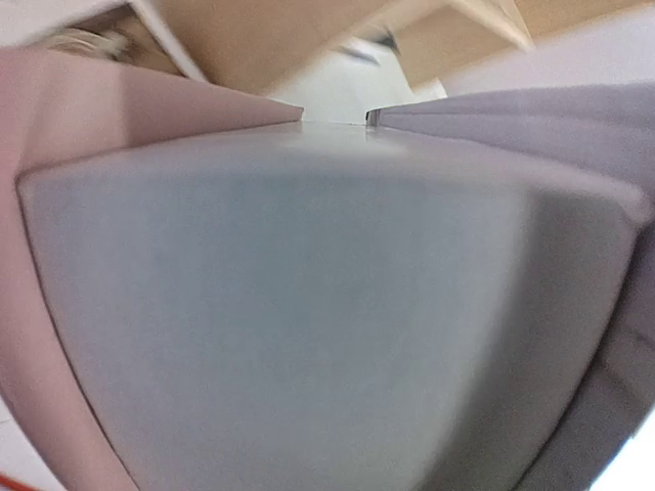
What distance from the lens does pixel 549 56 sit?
50.2cm

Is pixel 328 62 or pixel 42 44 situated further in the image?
pixel 328 62

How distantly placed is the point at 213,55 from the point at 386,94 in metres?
0.311

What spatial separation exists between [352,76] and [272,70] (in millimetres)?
255

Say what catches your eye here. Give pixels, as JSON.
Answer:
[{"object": "blurred cover", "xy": [328, 307]}]

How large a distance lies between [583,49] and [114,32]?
2.368 feet

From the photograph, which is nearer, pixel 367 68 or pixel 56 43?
pixel 56 43

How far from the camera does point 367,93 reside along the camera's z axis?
0.428m

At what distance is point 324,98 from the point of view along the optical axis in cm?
36.7

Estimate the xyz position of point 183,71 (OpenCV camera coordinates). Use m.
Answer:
(-0.092, -0.116, 0.208)

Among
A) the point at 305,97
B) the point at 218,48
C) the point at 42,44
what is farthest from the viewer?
the point at 305,97

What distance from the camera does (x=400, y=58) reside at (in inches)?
19.77

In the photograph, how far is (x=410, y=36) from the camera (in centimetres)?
47.1

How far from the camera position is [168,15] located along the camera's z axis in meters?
0.223

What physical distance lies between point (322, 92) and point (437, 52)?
0.777ft

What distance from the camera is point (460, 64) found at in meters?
0.450

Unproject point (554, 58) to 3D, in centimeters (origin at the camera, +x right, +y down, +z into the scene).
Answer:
(45.1, -34.7, 49.7)

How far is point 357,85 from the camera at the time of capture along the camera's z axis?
0.416 meters
